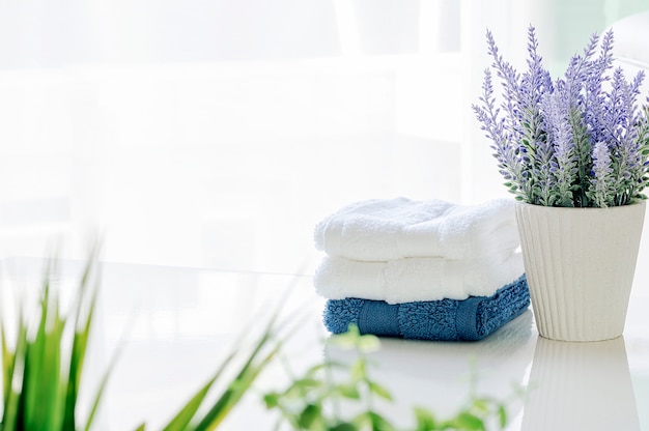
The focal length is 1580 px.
The white ceramic pot at [580, 267] has a depth from the camera of 1.50 metres.
The direct distance between the folded blue towel at [430, 316] and the white ceramic pot at [580, 267] works out to 0.15 metres.
The stack of folded towel at [422, 268] sits 1.50 metres from the camera.
The camera depth at the folded white towel at [415, 278] is 1.50 metres.
